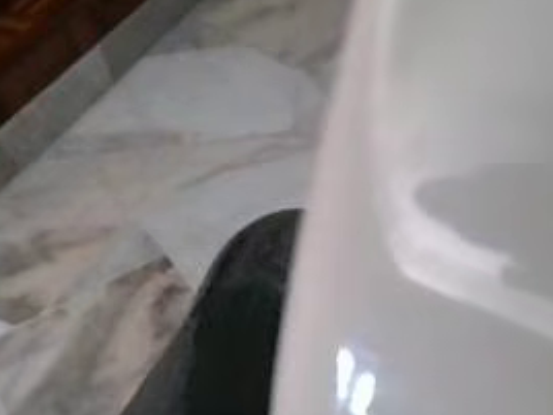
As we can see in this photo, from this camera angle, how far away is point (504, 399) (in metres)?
0.057

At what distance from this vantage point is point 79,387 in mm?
1084

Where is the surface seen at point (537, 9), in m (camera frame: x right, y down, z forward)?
(0.017, -0.013, 0.056)

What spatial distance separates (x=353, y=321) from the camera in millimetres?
62

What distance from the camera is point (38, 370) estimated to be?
1126 millimetres

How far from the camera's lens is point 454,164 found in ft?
0.194

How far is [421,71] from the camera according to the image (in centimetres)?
6.1

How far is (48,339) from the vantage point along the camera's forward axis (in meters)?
1.162

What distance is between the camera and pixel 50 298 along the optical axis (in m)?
1.223

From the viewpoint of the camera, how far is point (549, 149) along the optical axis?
0.056 metres

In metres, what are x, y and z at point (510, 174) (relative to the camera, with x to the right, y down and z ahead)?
(0.016, -0.002, 0.057)
